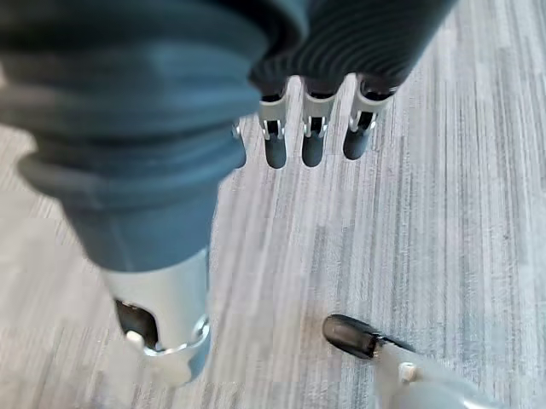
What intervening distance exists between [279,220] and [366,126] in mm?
576

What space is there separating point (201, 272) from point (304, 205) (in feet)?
2.152

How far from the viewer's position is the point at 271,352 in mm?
627

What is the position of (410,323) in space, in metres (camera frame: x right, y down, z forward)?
(0.306, 0.217, 0.553)

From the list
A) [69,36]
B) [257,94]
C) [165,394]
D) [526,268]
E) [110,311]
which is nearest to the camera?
[69,36]

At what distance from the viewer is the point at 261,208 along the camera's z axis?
2.523 feet

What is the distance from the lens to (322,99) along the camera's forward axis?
4.73 inches

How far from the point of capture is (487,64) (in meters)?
0.664

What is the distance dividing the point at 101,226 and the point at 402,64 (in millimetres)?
75

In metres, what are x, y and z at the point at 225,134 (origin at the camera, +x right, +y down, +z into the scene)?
(-0.007, -0.016, 0.051)

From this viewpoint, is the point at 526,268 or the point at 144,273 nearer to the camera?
the point at 144,273

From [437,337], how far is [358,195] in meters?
0.338

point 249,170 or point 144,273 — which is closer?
point 144,273

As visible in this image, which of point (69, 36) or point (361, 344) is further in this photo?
point (361, 344)

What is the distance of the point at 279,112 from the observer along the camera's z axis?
131mm

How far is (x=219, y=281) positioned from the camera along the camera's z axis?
757mm

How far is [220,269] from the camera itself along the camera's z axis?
77.2 cm

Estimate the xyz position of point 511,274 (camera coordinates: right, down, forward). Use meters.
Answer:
(0.495, 0.114, 0.532)

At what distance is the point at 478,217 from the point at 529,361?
28.2 cm

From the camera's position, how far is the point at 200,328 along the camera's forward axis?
0.076 m

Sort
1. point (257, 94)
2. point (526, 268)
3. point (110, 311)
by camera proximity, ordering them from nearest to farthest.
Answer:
point (257, 94), point (526, 268), point (110, 311)

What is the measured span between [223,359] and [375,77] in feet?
2.384

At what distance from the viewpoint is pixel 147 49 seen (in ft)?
0.116
